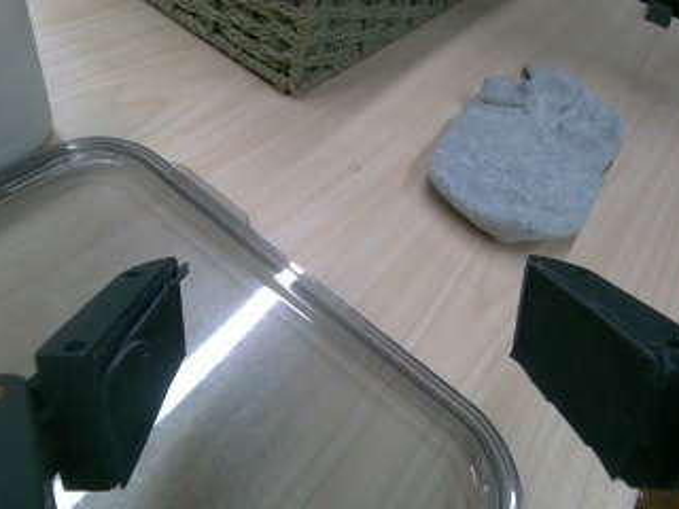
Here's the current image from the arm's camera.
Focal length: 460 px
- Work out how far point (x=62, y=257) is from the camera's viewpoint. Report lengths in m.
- Roughly 0.151 meters.
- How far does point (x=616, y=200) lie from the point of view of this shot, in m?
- Roughly 0.246 meters.
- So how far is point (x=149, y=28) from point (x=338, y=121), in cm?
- Roughly 11.6 centimeters.
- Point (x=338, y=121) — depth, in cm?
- Roughly 23.0 centimeters.
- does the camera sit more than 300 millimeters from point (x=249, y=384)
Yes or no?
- No.
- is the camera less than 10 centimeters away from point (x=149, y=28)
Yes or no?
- No.
